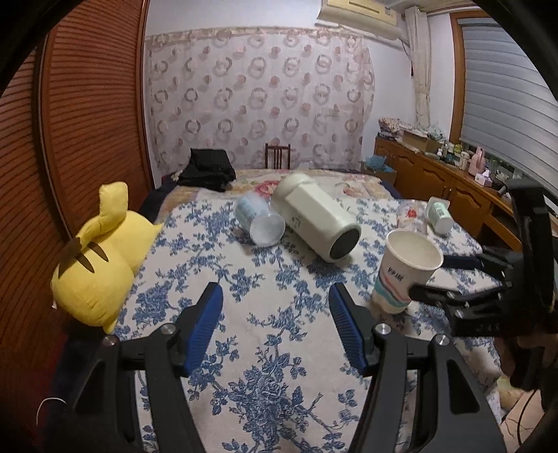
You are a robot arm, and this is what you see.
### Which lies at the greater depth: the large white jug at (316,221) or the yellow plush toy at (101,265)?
That's the yellow plush toy.

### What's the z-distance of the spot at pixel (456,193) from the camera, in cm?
Roughly 107.7 centimeters from the viewpoint.

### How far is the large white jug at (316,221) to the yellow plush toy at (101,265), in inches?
Just about 20.0 inches.

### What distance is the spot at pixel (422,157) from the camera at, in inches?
Close to 53.9 inches.

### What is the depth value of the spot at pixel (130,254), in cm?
Maybe 47.8 centimeters.

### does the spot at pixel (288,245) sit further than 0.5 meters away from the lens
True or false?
False.

